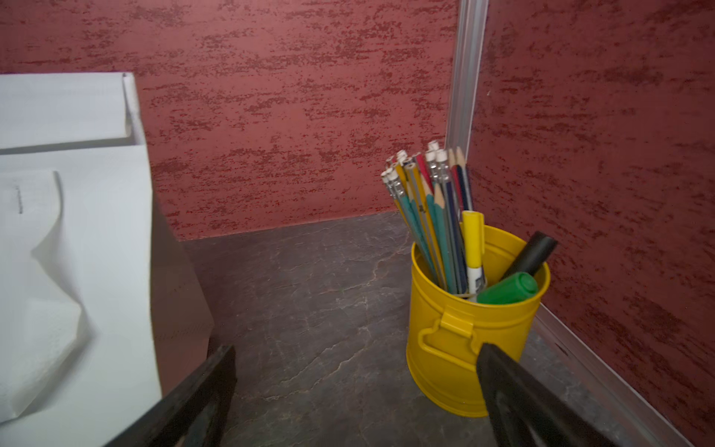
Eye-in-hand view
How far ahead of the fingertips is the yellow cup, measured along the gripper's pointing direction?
0.053 meters
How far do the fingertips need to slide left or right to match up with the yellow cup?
0.063 meters right
